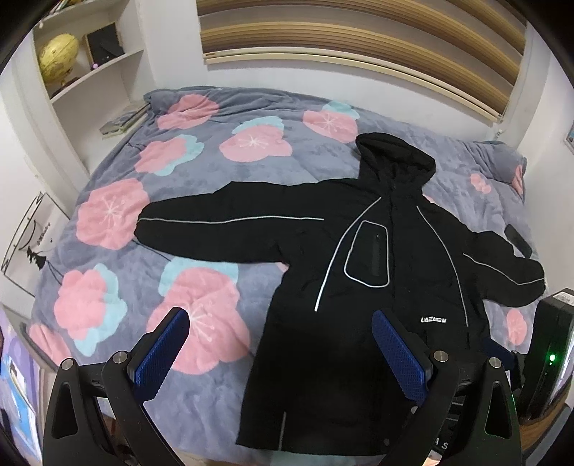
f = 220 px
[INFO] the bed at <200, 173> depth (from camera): 60.8cm.
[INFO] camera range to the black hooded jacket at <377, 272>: 44.9cm.
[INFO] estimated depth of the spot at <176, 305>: 41.1cm.
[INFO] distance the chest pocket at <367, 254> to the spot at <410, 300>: 14.3cm.
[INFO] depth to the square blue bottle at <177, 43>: Not in the image.
